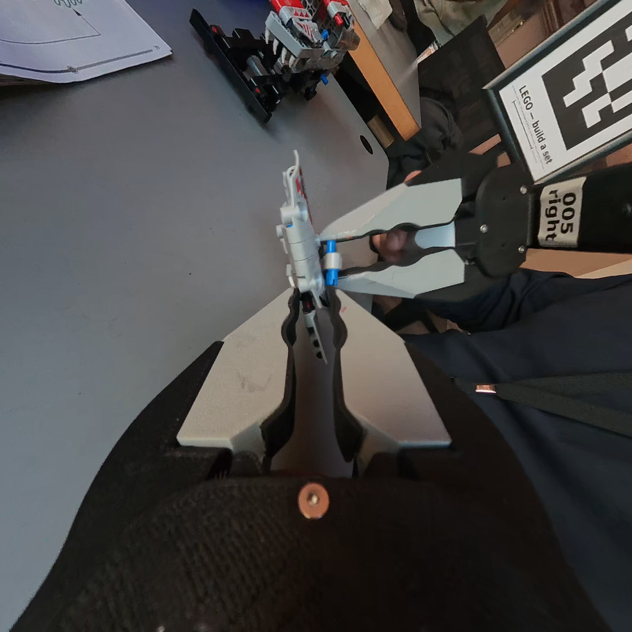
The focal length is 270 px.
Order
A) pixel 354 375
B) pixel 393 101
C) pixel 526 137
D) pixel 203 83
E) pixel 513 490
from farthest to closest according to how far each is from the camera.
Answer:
pixel 526 137 → pixel 393 101 → pixel 203 83 → pixel 354 375 → pixel 513 490

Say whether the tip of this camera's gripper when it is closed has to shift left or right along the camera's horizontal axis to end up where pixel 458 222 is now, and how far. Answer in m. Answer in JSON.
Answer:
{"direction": "right", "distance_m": 0.099}

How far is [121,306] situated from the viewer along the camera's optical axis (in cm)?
11.5

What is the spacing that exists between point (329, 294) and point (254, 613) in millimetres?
105

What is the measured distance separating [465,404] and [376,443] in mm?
28

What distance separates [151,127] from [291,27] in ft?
0.460

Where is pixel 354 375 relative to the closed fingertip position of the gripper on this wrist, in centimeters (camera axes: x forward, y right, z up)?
(-7.1, 1.2, -3.3)

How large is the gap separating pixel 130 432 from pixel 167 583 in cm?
3.6

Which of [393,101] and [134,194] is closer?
[134,194]

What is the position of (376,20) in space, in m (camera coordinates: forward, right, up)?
(0.503, 0.115, 0.559)

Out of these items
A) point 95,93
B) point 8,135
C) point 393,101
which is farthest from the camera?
point 393,101

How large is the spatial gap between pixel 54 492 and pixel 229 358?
0.069 metres

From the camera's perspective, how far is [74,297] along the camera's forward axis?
0.344 ft

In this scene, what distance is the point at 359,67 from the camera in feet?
1.423

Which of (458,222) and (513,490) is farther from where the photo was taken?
(458,222)

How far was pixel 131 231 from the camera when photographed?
0.129 meters

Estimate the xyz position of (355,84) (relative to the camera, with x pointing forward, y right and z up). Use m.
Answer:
(0.470, 0.070, 0.411)

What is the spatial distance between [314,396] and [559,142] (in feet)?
2.403

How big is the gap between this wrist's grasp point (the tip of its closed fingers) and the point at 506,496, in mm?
118

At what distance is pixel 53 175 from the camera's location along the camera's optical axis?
11.4cm

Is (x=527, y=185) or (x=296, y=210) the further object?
(x=527, y=185)

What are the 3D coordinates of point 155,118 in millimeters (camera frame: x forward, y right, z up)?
(162, -98, 121)

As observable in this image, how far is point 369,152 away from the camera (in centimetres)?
44.5

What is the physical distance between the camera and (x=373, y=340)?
95mm

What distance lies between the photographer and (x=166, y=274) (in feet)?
0.439

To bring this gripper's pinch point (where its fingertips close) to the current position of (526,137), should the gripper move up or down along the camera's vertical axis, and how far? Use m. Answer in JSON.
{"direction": "up", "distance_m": 0.353}

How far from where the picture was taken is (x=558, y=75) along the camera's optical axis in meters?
0.492
